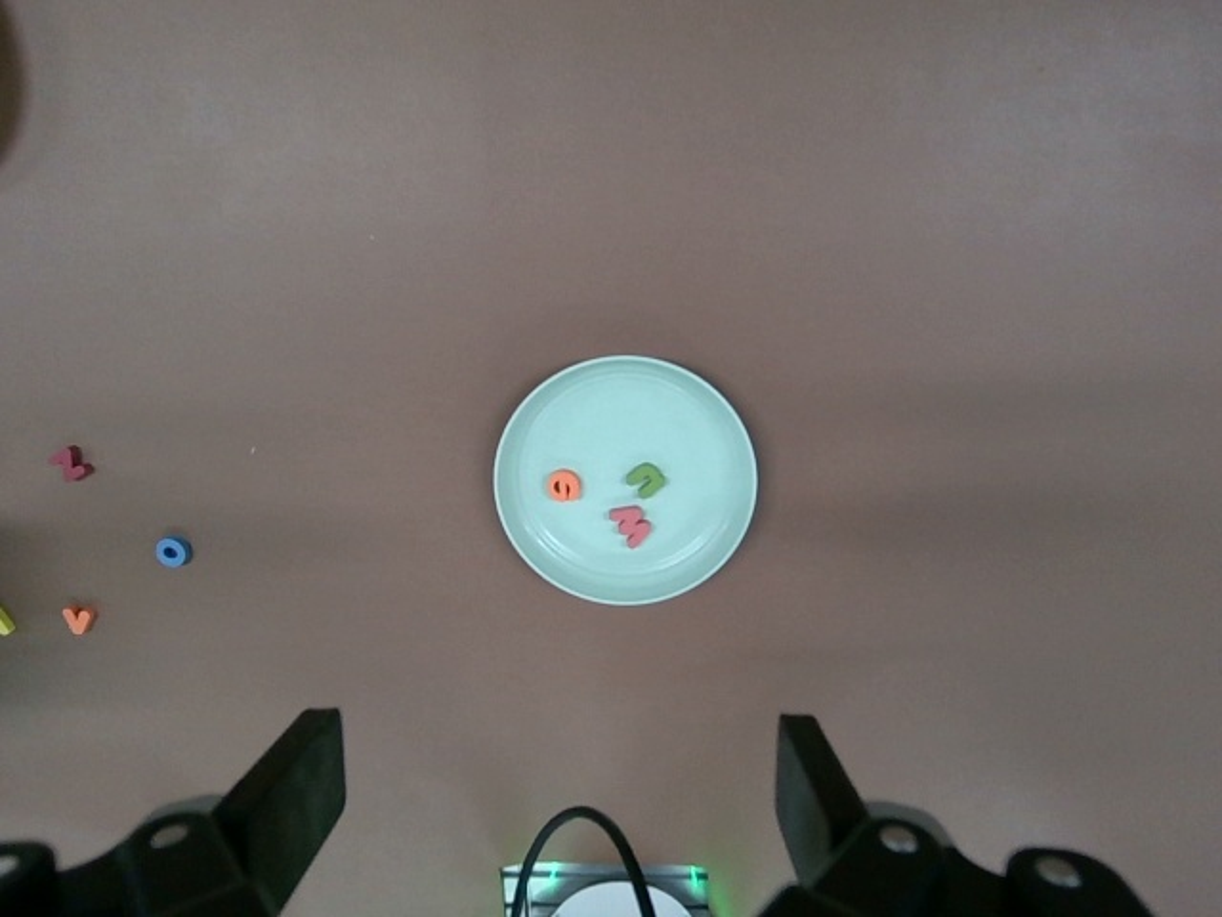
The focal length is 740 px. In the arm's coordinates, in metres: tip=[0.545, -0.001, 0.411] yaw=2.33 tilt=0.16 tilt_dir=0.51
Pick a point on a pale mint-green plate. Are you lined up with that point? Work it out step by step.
Pale mint-green plate: pixel (608, 415)
Going straight down, the gripper lands at: (617, 394)
Offset right in the image ≈ -0.008 m
Offset up in the image ≈ -0.016 m
Image right, in the arm's axes = (cos(yaw), sin(yaw)) = (cos(2.33), sin(2.33)) = (-0.688, 0.725)
Image up, in the arm's axes = (-sin(yaw), cos(yaw)) = (-0.725, -0.688)
Move = offset right × image right + offset up × image up = -0.008 × (-0.688, 0.725) + (-0.016) × (-0.725, -0.688) = (0.017, 0.005) m
Target = tip + move = (0.545, -0.001) + (0.017, 0.005) = (0.562, 0.004) m
Length of the move = √(0.017² + 0.005²) = 0.018 m
Lined up (within 0.02 m)? 0.018 < 0.02, so yes
